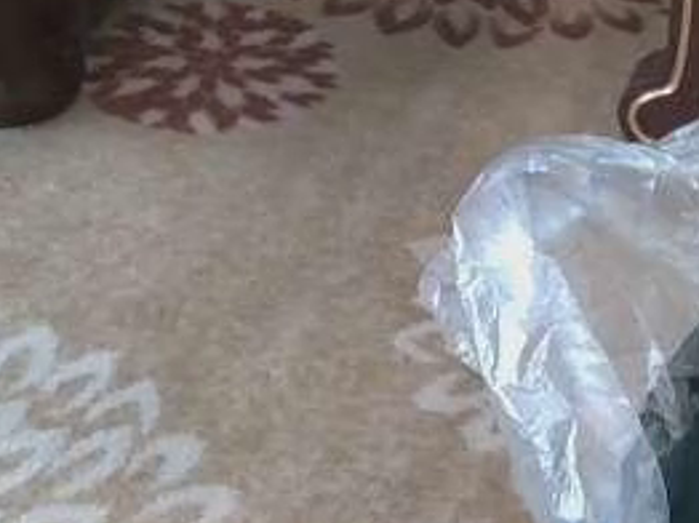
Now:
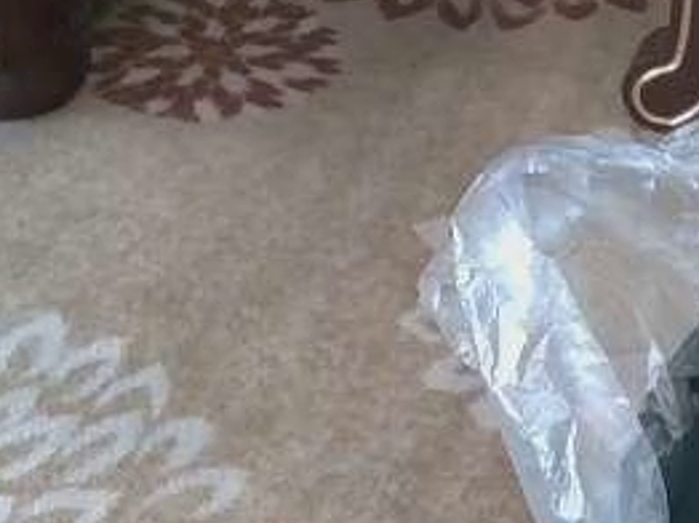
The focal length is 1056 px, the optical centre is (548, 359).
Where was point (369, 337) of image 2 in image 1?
[361, 355]
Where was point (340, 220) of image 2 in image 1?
[334, 236]
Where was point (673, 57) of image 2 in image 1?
[670, 79]
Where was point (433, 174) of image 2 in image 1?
[428, 192]
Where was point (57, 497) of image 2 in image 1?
[44, 513]
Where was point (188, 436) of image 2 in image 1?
[178, 452]
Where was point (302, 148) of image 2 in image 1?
[297, 162]
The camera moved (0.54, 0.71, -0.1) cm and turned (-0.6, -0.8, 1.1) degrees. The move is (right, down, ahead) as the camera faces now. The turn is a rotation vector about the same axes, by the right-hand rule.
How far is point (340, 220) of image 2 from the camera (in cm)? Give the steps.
Same point in image 1: (334, 236)
Lens distortion: small
Without the rotation = (334, 236) rotated by (0.6, 0.8, -1.1) degrees = (347, 229)
Disparity in y = 229 - 220 = 9 px, too small to triangulate
Depth ≈ 80.0 cm
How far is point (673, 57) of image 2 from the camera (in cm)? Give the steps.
Same point in image 1: (670, 79)
Lens distortion: small
Without the rotation = (670, 79) rotated by (0.6, 0.8, -1.1) degrees = (680, 64)
Disparity in x = 680 - 673 = 7 px, too small to triangulate
Depth ≈ 87.5 cm
